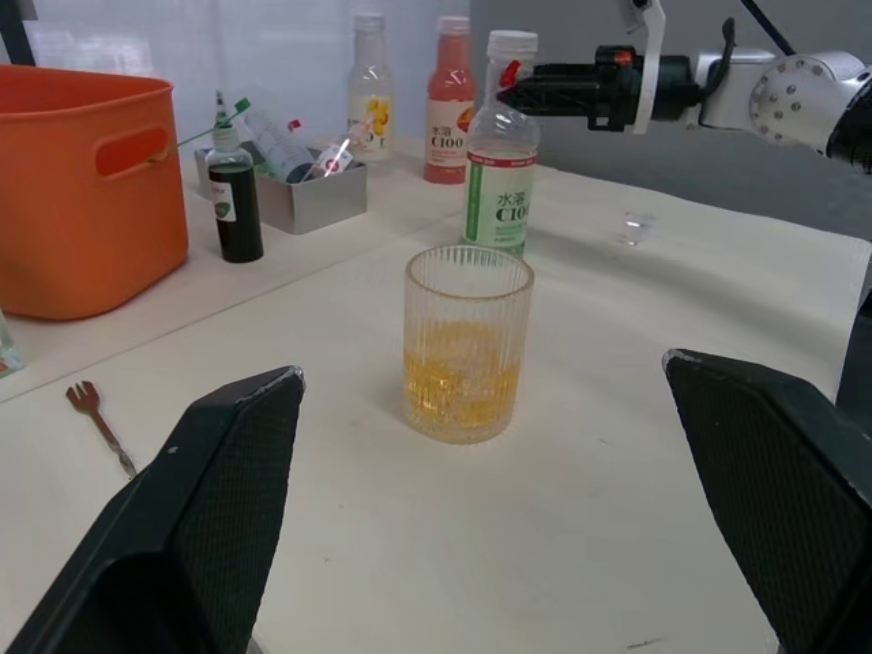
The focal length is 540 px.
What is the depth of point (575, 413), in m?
0.330
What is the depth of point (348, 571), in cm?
23.0
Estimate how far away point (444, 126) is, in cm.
68.3
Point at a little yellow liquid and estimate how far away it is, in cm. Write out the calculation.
Location: (465, 390)
Opposite edges: (405, 382), (517, 382)
Size in pixels = 517 − 405 = 112 px
Physical size ≈ 6.3 cm
Distance from the camera = focal length × physical size ÷ size in pixels = 540 × 6.3 ÷ 112 = 30.4 cm
